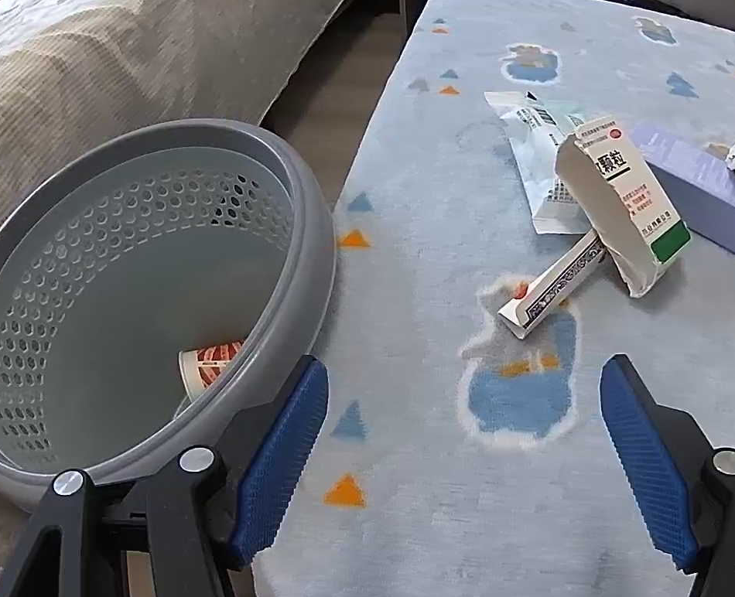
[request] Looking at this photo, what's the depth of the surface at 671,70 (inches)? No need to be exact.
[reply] 14 inches
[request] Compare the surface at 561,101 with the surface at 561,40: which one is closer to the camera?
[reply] The surface at 561,101
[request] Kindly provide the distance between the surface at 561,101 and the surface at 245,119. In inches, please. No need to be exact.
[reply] 28 inches
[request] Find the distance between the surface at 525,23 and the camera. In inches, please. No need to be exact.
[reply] 17 inches
